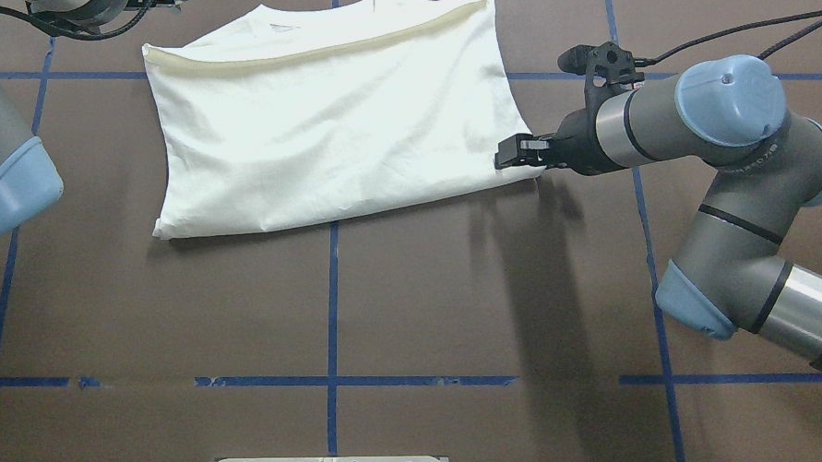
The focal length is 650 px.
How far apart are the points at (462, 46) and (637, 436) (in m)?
0.525
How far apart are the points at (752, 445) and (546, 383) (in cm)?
23.9
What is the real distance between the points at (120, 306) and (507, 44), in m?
0.625
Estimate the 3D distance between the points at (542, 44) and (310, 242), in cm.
43.8
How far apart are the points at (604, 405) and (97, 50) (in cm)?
79.9
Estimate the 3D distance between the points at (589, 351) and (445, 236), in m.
0.217
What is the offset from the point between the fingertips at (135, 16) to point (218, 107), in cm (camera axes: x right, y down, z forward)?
6.1, 9.0, 14.8
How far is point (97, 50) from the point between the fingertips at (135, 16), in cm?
22.7
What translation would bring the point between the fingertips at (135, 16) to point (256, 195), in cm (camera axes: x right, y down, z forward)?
12.0, 20.3, 9.8
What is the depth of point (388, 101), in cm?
88.4
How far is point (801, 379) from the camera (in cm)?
76.2
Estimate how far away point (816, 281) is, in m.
0.566
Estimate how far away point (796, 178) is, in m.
0.576
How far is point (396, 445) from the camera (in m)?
0.731
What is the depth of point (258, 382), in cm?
75.7
